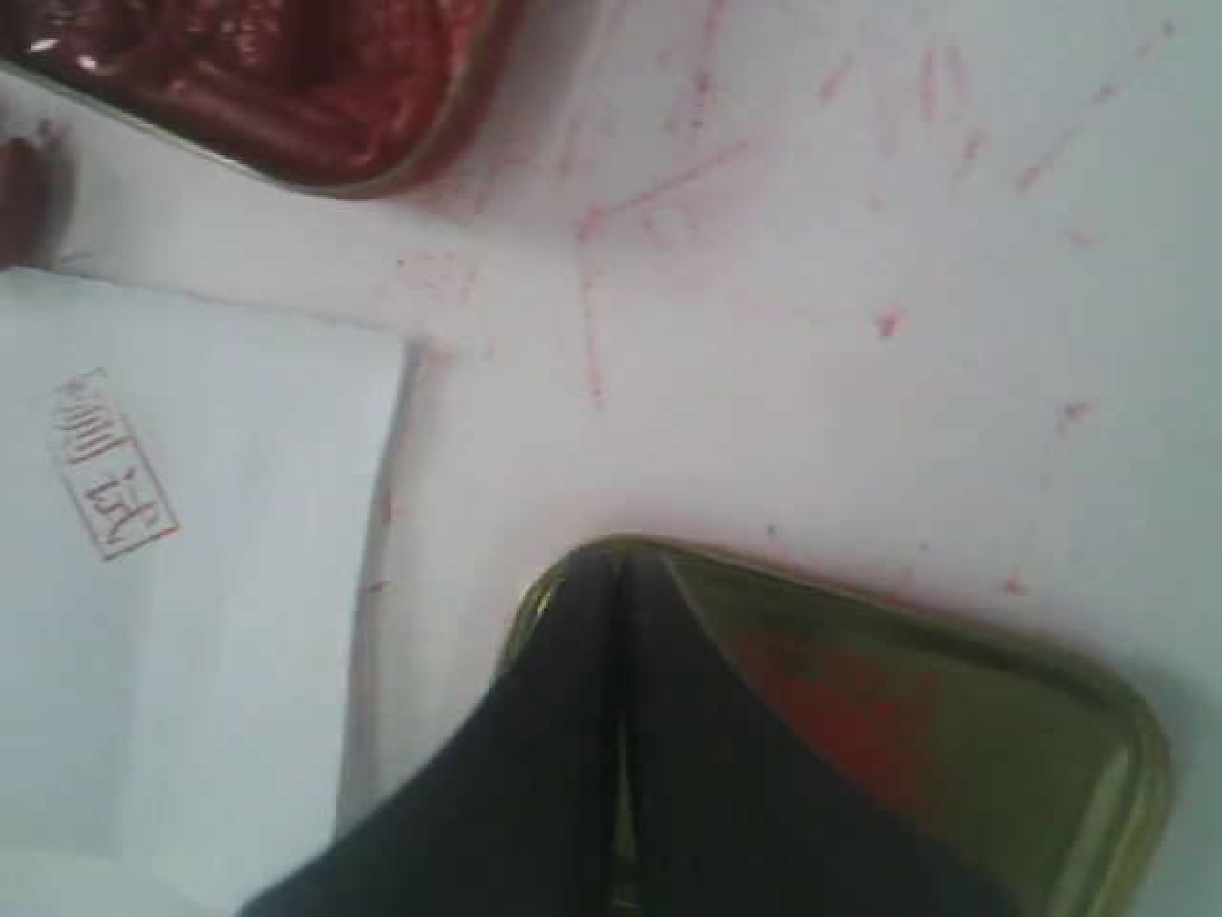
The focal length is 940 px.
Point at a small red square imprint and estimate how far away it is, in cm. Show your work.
Pixel: (117, 488)
Opposite edges: (65, 384), (141, 544)
Apparent size = √((141 - 65)² + (544 - 384)²) = 177 px
Real size ≈ 3.9 cm
Distance from the camera = focal length · real size / apparent size = 940 · 3.9 / 177 = 20.7 cm
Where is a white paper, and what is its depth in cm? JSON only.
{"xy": [191, 610], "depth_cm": 21.2}
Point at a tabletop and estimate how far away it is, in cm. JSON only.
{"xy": [631, 211], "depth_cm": 18.6}
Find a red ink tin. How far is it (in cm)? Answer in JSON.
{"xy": [287, 96], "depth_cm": 18.2}
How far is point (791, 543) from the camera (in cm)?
18.9
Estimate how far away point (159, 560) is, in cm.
21.2
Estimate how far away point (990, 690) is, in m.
0.180
